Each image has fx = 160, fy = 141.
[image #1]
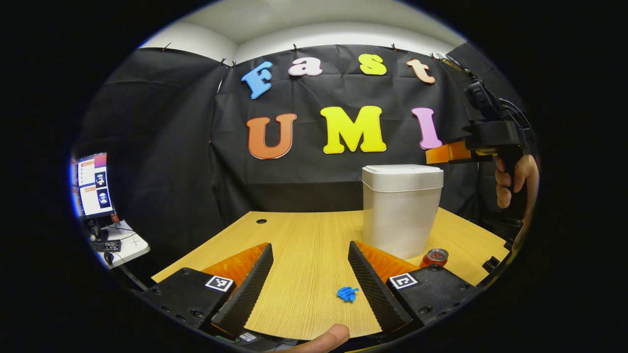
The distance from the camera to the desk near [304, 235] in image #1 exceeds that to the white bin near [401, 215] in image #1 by 0.230 m.
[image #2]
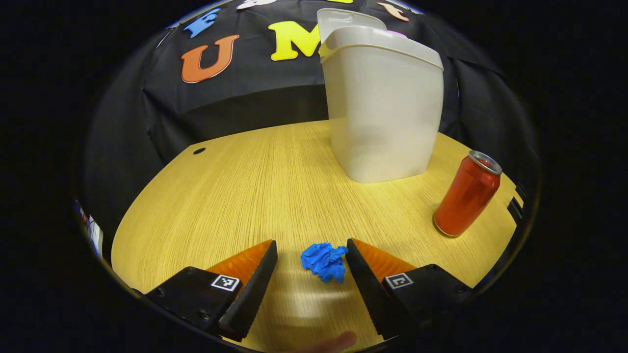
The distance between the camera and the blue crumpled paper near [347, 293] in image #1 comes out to 0.222 m.
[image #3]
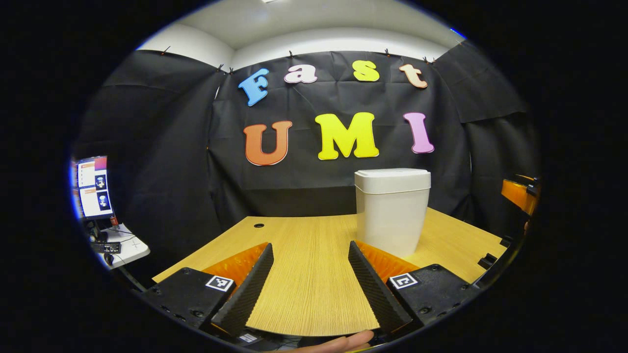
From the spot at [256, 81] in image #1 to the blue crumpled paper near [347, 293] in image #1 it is 1.225 m.
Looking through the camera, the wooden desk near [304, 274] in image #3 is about 0.325 m away.
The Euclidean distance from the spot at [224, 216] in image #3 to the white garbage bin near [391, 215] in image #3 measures 0.968 m.
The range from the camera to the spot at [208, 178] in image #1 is 0.815 m.
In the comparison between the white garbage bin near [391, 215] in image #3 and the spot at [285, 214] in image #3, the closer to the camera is the white garbage bin near [391, 215] in image #3.
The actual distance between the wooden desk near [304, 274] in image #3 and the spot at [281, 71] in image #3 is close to 1.234 m.
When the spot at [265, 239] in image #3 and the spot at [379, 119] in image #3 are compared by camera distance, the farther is the spot at [379, 119] in image #3.
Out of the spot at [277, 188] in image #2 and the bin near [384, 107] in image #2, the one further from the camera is the spot at [277, 188] in image #2.
